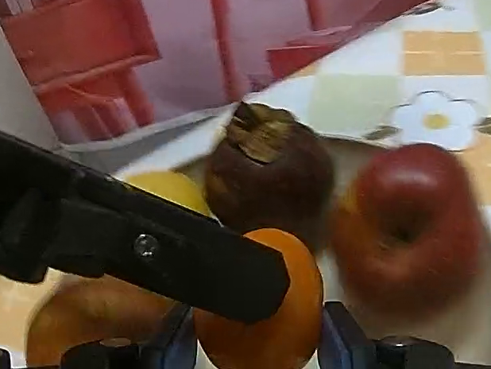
Question: Which half of the photo, right or left, would you crop off to keep the red apple?
Answer: Left.

Question: If an object sitting exactly at the photo's centre swapped places with the red apple, which way would the red apple move, right or left?
Answer: Left.

